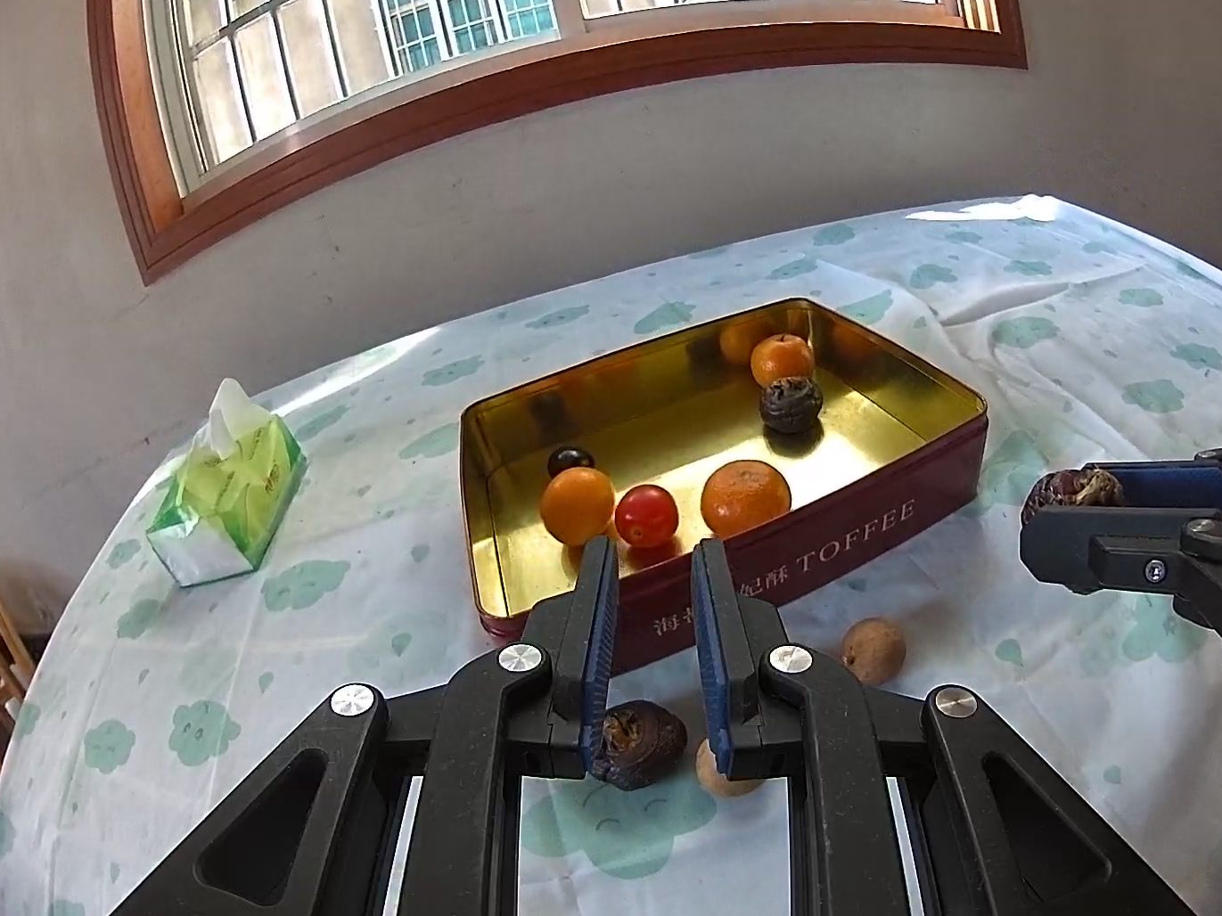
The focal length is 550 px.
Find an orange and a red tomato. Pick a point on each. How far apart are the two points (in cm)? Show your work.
Orange: pixel (745, 492), depth ≈ 23.4 cm
Red tomato: pixel (646, 520), depth ≈ 24.5 cm
Offset in the image plane ≈ 4.5 cm
Depth offset = 24.5 - 23.4 = 1.1 cm
Distance = sqrt(offset in the image plane^2 + depth offset^2) = sqrt(4.5^2 + 1.1^2) = 4.6 cm
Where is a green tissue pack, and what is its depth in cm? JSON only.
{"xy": [225, 504], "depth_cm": 28.1}
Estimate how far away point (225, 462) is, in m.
0.31
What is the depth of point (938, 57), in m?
0.65
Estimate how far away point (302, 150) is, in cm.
56.4
